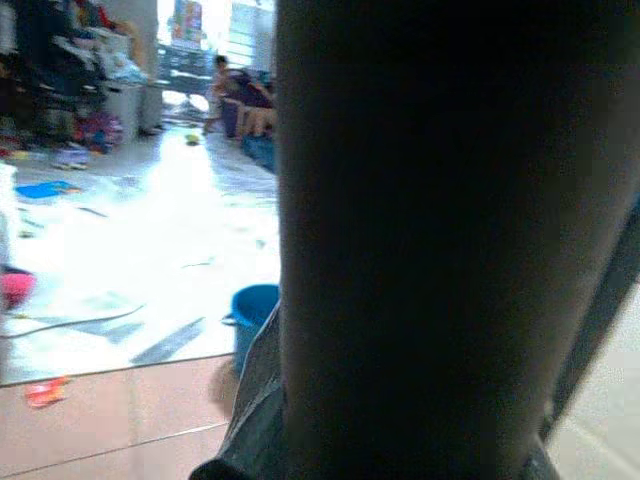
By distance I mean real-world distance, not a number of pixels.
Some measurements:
Can you measure the spot at (51,374) to the spot at (23,462)? 10.4 in
Roughly how far is the spot at (407,342) from the spot at (311,199) in the actual scene? 1.1 in
Compute the norm of the vector from the spot at (574,273) to the spot at (49,465). 45.0 in
What is the depth value of the spot at (574,273)? 2.6 in
Looking at this photo, what's the depth of the spot at (311,199)? 2.6 in
From where the camera sits, does the spot at (49,465) lie nearer than the spot at (51,374)? Yep
Find the depth of the spot at (23,462). 34.6 in
Distance of the spot at (407,342) from the lens? 2.6 in
